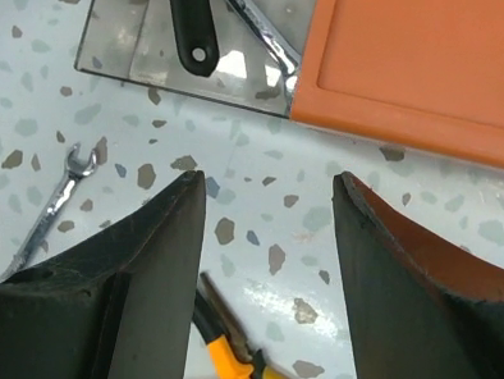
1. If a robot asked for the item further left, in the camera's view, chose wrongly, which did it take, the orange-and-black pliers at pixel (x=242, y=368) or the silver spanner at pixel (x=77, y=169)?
the orange-and-black pliers
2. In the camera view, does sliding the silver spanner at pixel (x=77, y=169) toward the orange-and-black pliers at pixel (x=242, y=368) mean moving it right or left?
right
